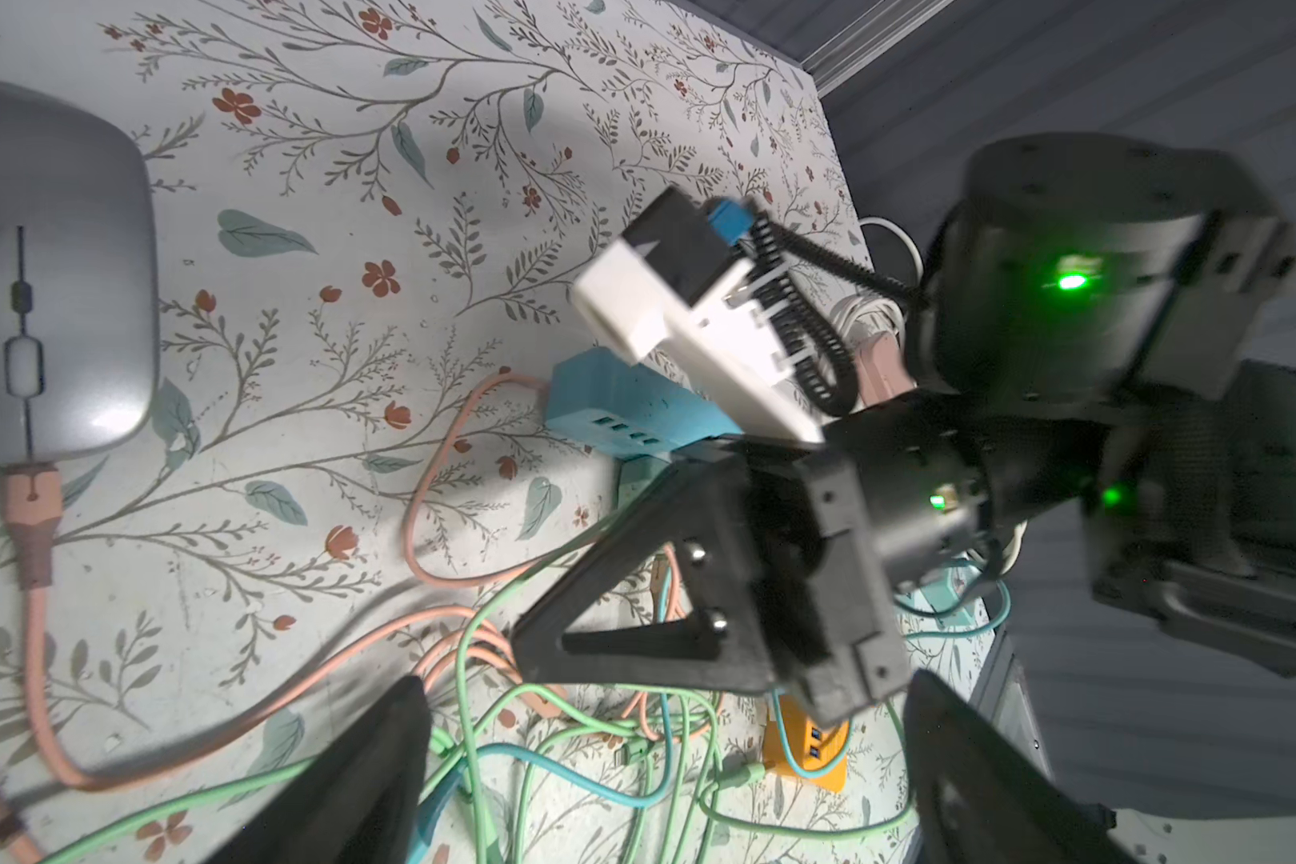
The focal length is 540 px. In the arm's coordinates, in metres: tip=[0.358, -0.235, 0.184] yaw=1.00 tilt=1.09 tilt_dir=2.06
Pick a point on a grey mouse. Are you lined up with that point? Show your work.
Grey mouse: at (26, 236)
Going straight down, the gripper lands at: (367, 671)
Gap right in the image ~ -0.122 m
Gap up in the image ~ 0.108 m
Image right, in the arm's axes = (cos(yaw), sin(yaw)) = (cos(1.00), sin(1.00)) = (0.540, 0.841)
Image up, in the arm's axes = (-sin(yaw), cos(yaw)) = (-0.841, 0.540)
Move = gap right * image right + gap up * image up = -0.122 * (0.540, 0.841) + 0.108 * (-0.841, 0.540) = (-0.157, -0.044) m
New position = tip + move = (0.358, -0.235) + (-0.157, -0.044) = (0.201, -0.279) m
Distance to move = sqrt((-0.157)**2 + (-0.044)**2) = 0.163 m
Lined up (within 0.02 m)? 0.163 >= 0.02, so no
